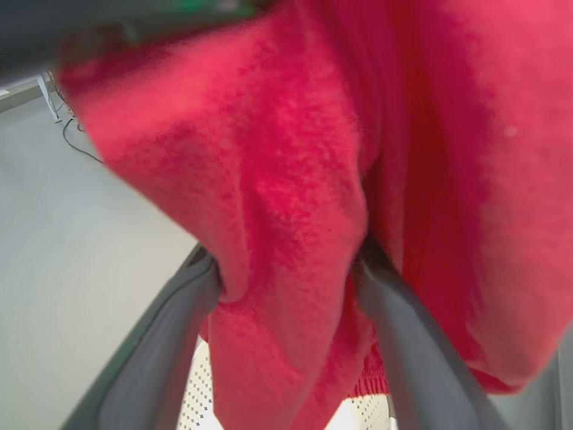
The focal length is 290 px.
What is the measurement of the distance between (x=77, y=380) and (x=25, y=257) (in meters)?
0.477

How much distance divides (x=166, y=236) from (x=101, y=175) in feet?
1.636

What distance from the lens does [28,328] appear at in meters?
0.645

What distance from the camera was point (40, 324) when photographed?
2.127 ft

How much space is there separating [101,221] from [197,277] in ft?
3.256

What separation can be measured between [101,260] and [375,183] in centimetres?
88.4

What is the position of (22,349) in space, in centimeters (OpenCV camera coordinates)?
(-56.9, 28.9, 60.6)

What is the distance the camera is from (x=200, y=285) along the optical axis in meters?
0.078

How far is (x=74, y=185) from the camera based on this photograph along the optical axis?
106.9 centimetres

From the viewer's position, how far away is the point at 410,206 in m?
0.082

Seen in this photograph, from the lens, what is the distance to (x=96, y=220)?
91.0 centimetres

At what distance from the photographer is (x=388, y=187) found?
8.1 cm

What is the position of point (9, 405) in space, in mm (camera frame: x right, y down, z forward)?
(-522, 360, 520)

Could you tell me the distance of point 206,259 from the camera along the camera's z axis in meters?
0.085

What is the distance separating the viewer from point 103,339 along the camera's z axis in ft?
1.998

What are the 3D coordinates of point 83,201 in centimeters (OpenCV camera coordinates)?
(-69.7, -4.6, 98.9)
